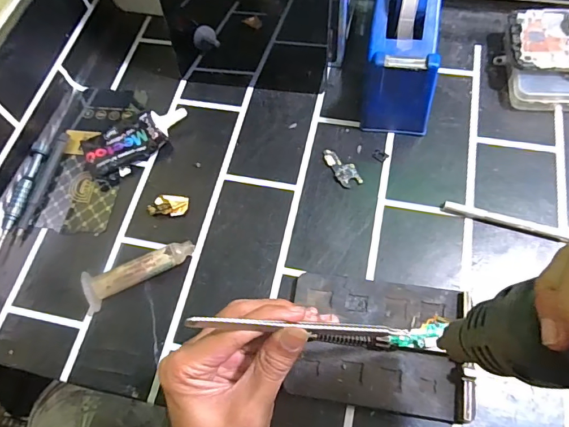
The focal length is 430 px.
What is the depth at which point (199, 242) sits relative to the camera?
0.36m

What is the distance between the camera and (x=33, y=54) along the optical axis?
385 mm

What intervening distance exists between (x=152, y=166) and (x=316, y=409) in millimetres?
251

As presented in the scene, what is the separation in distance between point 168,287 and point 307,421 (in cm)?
14.5

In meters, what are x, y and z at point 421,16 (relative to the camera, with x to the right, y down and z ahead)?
(0.117, -0.169, 0.372)

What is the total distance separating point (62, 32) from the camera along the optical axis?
0.41 meters

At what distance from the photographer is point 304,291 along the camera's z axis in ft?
1.08

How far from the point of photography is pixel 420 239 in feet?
1.13

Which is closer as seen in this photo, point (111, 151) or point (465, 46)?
point (111, 151)

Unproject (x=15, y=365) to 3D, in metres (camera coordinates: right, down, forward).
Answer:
(-0.207, 0.117, 0.325)

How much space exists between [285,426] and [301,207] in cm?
16.9

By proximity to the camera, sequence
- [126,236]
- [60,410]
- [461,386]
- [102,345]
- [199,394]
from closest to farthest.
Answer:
[199,394] → [461,386] → [102,345] → [126,236] → [60,410]

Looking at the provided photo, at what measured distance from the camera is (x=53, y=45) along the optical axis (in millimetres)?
406

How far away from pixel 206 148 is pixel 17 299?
0.20 m

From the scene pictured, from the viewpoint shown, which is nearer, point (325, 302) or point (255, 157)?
point (325, 302)

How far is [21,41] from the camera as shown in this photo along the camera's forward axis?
0.37 meters

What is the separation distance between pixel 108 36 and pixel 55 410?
60.6 centimetres

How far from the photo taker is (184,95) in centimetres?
43.2

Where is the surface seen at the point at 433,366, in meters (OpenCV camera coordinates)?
(0.103, 0.107, 0.299)

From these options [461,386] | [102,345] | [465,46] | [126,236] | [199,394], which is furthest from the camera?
[465,46]

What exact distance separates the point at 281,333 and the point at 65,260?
0.22 m

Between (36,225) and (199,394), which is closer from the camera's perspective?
(199,394)

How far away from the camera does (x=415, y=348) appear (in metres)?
0.29
